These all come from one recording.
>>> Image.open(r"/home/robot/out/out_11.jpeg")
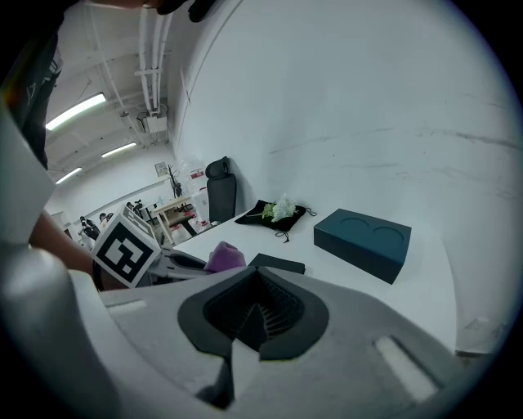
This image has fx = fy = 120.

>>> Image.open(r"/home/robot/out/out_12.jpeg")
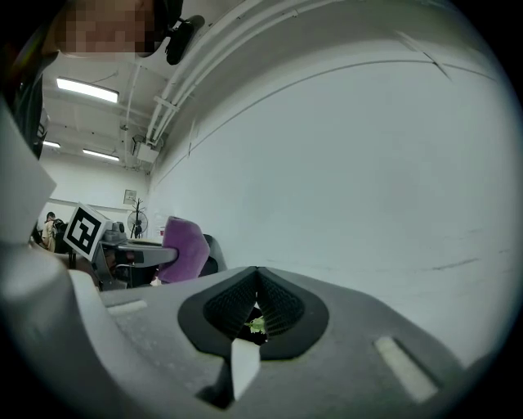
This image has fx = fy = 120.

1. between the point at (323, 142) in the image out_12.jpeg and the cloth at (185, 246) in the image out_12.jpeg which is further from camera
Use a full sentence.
Seen from the camera, of the point at (323, 142) in the image out_12.jpeg and the cloth at (185, 246) in the image out_12.jpeg the further one is the point at (323, 142) in the image out_12.jpeg.
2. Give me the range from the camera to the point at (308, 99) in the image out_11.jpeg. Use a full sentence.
Looking through the camera, the point at (308, 99) in the image out_11.jpeg is about 36 cm away.
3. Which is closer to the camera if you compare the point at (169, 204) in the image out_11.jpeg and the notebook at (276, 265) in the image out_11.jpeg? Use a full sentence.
Comparing the point at (169, 204) in the image out_11.jpeg and the notebook at (276, 265) in the image out_11.jpeg, the smaller distance from the camera belongs to the notebook at (276, 265) in the image out_11.jpeg.
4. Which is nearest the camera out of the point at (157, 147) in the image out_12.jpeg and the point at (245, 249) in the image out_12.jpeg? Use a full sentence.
Checking the point at (157, 147) in the image out_12.jpeg against the point at (245, 249) in the image out_12.jpeg, the one with less depth is the point at (245, 249) in the image out_12.jpeg.
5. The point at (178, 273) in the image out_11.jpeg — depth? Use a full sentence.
In camera coordinates, the point at (178, 273) in the image out_11.jpeg has a depth of 15 cm.
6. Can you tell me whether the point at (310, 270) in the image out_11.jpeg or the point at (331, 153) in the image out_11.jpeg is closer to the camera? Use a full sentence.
Out of the point at (310, 270) in the image out_11.jpeg and the point at (331, 153) in the image out_11.jpeg, closest to the camera is the point at (310, 270) in the image out_11.jpeg.
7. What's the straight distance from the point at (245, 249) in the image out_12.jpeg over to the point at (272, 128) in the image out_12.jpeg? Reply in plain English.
Straight-line distance, the point at (245, 249) in the image out_12.jpeg to the point at (272, 128) in the image out_12.jpeg: 74 cm.
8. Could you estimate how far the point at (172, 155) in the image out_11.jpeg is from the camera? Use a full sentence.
In camera coordinates, the point at (172, 155) in the image out_11.jpeg has a depth of 394 cm.
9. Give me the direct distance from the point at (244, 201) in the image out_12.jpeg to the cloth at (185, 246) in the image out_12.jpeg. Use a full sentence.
Measured point to point, the point at (244, 201) in the image out_12.jpeg and the cloth at (185, 246) in the image out_12.jpeg are 56 cm apart.
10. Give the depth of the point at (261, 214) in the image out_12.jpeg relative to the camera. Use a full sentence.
Relative to the camera, the point at (261, 214) in the image out_12.jpeg sits at a depth of 66 cm.
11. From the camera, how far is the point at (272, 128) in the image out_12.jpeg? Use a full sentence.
The distance from the camera to the point at (272, 128) in the image out_12.jpeg is 66 cm.
